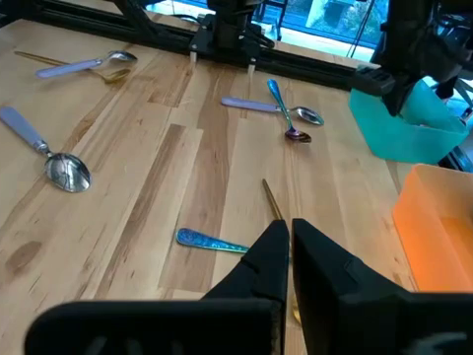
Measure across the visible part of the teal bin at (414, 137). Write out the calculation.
Physical size ≈ 14.3 cm
Edges: (360, 131), (457, 118)
Size in pixels = sqrt((457 - 360)^2 + (131 - 118)^2) = 98 px
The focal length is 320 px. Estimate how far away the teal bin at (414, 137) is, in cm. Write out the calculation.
Depth = focal length * physical size / size in pixels = 320 * 14.3 / 98 = 46.7 cm
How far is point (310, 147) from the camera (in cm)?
45.8
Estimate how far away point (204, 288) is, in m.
0.270
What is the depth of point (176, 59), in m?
0.567
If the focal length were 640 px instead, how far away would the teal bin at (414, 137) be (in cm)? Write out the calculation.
Depth = focal length * physical size / size in pixels = 640 * 14.3 / 98 = 93.4 cm
